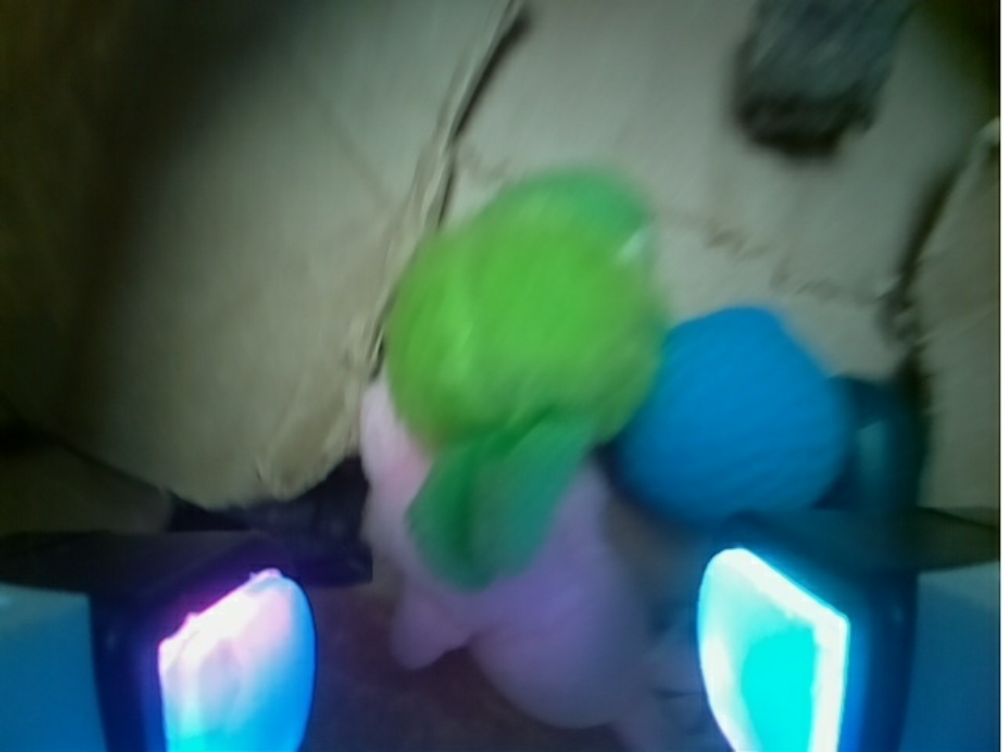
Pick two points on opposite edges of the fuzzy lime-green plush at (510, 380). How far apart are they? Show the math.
Real size ≈ 4.1 cm
Edges: (393, 399), (659, 358)
Size in pixels = √((659 − 393)² + (399 − 358)²) = 269 px
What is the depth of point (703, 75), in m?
0.12
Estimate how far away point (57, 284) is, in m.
0.12
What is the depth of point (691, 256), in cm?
11.6
